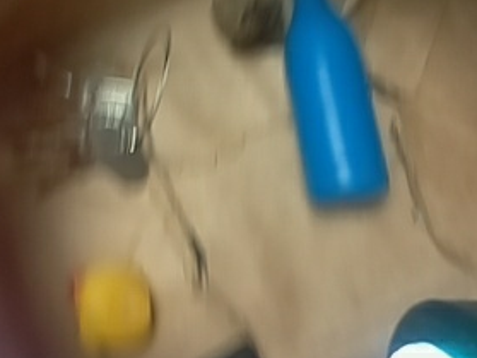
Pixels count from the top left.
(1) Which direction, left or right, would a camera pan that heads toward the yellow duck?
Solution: left
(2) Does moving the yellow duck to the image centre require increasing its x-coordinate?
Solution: yes
